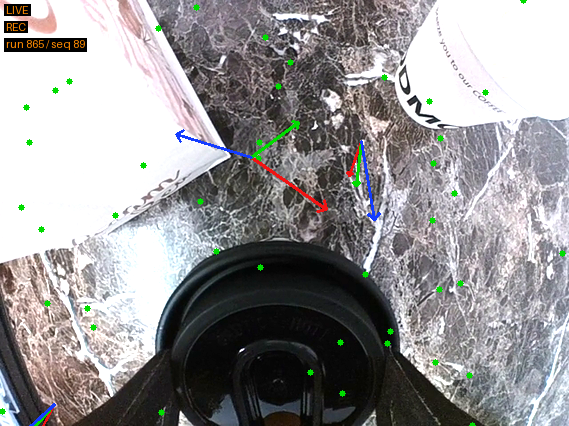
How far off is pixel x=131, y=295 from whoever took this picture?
0.209 meters

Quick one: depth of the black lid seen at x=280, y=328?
0.084 meters

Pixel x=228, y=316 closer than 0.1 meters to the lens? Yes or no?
yes

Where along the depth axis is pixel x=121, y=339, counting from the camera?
0.212 meters

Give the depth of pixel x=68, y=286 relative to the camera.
0.209 meters

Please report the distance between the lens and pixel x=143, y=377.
0.073 meters

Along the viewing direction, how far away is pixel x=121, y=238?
0.206 meters

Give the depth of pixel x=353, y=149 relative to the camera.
0.199 meters

